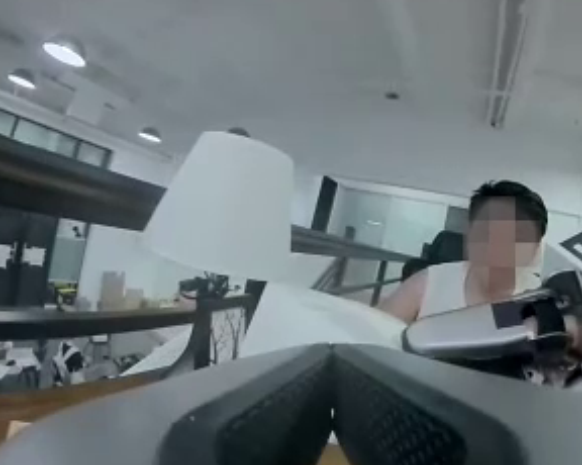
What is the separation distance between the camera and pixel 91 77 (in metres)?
4.535

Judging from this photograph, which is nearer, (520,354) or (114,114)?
(520,354)

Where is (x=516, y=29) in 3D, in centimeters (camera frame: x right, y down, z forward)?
(208.8, -189.2, 201.3)

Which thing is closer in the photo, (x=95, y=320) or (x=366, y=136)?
(x=95, y=320)

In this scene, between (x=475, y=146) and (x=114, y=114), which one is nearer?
(x=475, y=146)

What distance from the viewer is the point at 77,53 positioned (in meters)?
2.522

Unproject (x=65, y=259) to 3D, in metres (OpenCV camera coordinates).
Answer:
(-4.792, 0.672, 5.925)

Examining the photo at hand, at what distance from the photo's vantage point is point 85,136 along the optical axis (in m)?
5.324

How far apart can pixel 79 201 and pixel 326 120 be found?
5.109 m

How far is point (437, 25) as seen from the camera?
2.475 m

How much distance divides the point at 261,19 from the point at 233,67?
1.307 meters

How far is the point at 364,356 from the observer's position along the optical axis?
9.9 centimetres

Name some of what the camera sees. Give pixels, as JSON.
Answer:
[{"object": "packet", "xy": [300, 316]}]

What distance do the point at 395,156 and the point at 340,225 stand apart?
1.684 metres

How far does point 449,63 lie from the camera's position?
2.967 metres

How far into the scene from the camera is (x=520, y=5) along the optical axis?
1.715 metres

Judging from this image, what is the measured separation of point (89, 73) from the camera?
175.96 inches

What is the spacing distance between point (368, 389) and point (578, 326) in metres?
0.163
